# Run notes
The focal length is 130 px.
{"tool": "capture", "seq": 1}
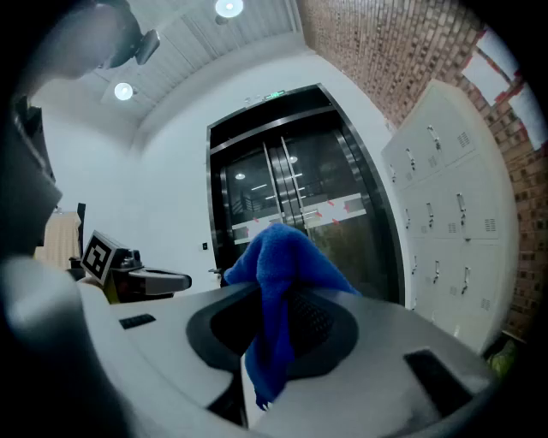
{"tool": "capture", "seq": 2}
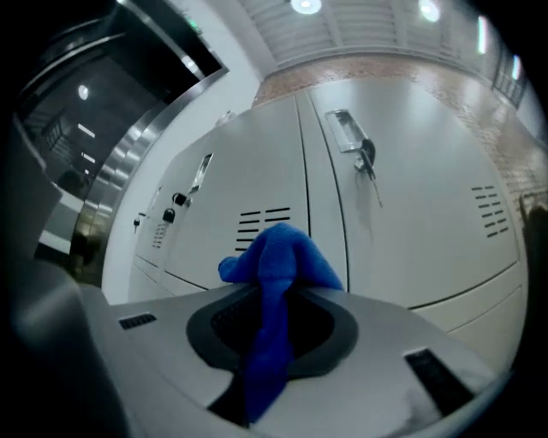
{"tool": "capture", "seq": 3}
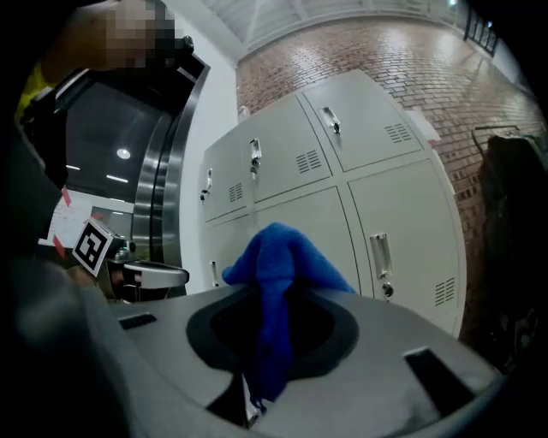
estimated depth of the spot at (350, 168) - 30 cm
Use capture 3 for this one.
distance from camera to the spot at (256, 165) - 45 cm
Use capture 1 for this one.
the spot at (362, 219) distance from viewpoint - 127 cm
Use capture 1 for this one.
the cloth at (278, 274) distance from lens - 9 cm
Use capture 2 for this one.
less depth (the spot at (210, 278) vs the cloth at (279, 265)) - the cloth at (279, 265)
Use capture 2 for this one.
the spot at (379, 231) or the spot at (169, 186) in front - the spot at (379, 231)
